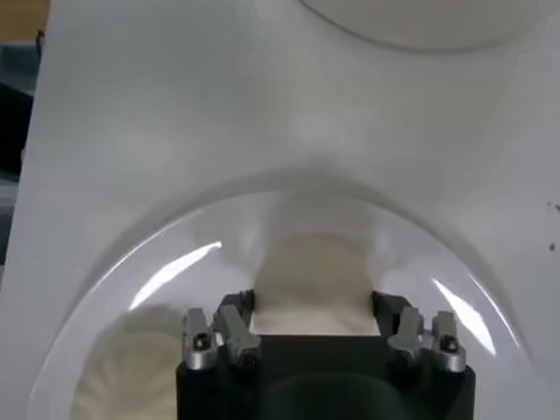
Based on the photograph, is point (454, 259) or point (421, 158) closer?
point (454, 259)

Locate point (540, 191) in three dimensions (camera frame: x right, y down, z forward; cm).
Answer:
(19.8, -1.4, 27.5)

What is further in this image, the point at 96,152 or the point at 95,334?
the point at 96,152

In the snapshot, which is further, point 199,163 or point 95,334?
point 199,163

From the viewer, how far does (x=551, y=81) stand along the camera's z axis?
292 millimetres

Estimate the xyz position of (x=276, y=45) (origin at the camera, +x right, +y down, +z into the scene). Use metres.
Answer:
(-0.003, -0.132, 0.300)

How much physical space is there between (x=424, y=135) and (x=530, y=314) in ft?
0.495

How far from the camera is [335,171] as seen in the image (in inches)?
10.99

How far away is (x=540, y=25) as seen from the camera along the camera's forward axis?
30.2 centimetres

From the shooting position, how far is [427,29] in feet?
0.975

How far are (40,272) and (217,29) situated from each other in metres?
0.226

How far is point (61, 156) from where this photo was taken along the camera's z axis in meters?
0.284

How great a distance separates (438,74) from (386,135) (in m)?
0.069

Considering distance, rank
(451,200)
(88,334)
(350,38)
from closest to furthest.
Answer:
1. (88,334)
2. (451,200)
3. (350,38)

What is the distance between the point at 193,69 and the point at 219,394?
0.805ft

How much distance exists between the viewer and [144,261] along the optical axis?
0.795 ft

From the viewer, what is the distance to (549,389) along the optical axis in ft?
0.815

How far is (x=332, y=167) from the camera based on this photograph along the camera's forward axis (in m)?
0.280

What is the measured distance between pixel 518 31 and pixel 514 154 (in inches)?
4.28

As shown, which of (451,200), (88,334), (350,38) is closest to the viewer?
(88,334)

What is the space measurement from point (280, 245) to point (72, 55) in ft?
0.740

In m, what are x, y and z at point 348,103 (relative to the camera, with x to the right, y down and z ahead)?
(0.054, -0.083, 0.290)

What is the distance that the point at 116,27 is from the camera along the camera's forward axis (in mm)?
305
